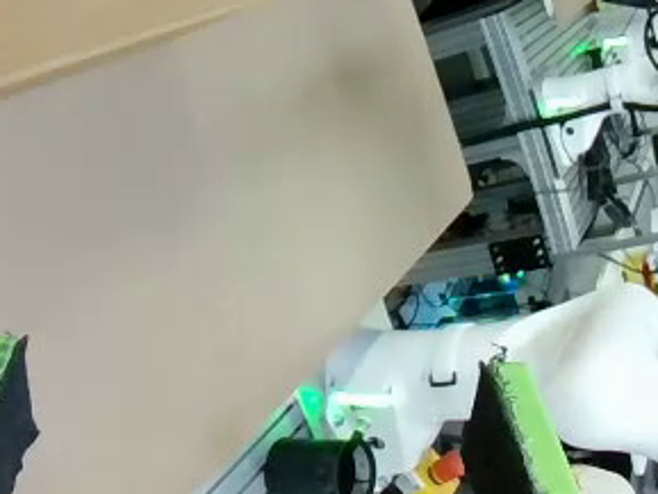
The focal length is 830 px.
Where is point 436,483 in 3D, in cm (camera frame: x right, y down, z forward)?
(15.0, 31.8, 108.4)

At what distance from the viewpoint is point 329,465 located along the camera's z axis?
89.6cm

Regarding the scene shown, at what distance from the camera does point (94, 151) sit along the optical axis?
58.7 cm

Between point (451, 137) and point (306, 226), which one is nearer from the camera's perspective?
point (306, 226)

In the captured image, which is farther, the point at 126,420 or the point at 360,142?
the point at 360,142

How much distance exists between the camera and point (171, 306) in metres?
0.63

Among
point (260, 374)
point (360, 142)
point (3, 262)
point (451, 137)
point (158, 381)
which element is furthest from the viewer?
point (451, 137)

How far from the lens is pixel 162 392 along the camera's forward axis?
0.61 m

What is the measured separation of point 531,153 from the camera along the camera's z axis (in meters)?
1.91

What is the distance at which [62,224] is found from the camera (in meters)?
0.56

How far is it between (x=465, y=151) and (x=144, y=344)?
151.3 centimetres

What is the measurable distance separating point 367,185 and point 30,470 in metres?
0.50

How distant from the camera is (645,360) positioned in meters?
0.80

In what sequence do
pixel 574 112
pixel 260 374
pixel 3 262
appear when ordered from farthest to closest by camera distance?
pixel 574 112 → pixel 260 374 → pixel 3 262

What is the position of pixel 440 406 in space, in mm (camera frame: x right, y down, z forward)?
(133, 187, 958)

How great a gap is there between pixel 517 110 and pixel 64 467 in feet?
5.18

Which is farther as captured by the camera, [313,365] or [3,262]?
[313,365]

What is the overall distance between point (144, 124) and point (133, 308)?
0.15 metres

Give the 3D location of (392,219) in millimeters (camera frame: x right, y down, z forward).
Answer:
(72, -30, 926)

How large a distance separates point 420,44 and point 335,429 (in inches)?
19.71

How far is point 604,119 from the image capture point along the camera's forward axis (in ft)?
6.57

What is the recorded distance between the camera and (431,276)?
2.37m

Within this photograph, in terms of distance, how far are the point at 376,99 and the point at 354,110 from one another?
58 mm
